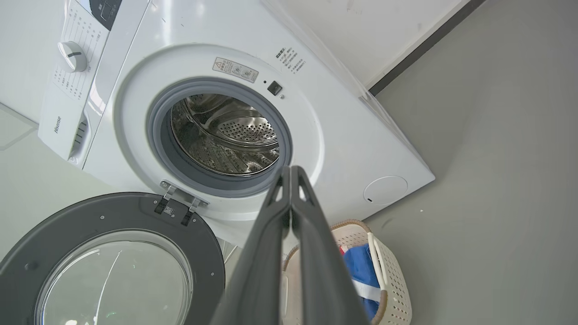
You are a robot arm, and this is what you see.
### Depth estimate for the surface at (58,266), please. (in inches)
About 16.7 in.

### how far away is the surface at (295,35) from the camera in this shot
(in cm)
About 36.5 cm.

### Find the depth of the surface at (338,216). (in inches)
About 25.8 in.

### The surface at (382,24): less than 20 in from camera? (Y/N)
N.

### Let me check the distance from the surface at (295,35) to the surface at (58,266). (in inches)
About 25.1 in.

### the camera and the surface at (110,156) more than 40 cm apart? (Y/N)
Y.

